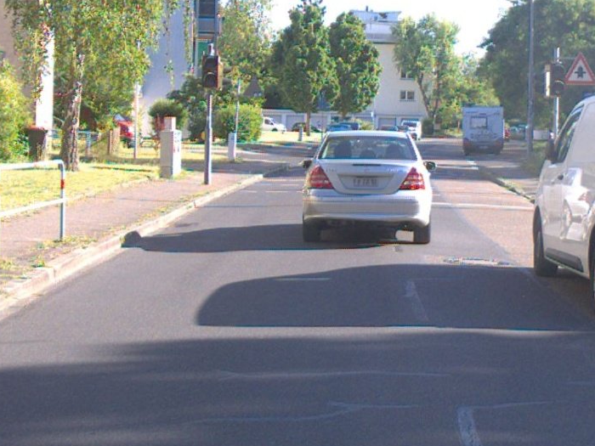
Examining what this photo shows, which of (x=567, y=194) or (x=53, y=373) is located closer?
(x=53, y=373)

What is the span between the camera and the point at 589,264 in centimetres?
1216

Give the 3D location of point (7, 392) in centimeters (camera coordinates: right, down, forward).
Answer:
(-167, 93, 811)

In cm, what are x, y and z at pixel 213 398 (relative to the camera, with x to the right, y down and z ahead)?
(-46, 93, 780)

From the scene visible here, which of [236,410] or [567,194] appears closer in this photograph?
[236,410]

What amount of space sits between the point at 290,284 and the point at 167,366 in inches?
182

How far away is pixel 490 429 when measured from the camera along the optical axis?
711 cm

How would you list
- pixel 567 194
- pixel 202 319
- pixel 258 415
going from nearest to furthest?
pixel 258 415
pixel 202 319
pixel 567 194

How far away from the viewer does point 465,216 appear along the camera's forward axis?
24088mm

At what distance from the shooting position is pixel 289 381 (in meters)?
8.36

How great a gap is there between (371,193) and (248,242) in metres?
2.16

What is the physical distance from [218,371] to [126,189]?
19.9m

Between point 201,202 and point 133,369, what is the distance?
58.9ft

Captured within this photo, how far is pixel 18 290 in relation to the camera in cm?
1227

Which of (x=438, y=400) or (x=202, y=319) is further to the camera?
(x=202, y=319)

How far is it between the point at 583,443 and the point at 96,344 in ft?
13.8

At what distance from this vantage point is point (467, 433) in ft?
23.1

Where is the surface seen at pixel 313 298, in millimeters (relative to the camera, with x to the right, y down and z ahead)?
(143, 635, 12250)

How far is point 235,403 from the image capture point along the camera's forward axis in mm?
7731

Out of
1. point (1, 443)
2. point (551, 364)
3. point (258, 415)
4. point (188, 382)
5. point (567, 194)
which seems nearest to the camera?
point (1, 443)

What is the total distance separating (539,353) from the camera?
31.2 ft

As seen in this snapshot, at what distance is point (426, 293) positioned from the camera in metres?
12.7

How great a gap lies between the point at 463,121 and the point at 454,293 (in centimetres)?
6332
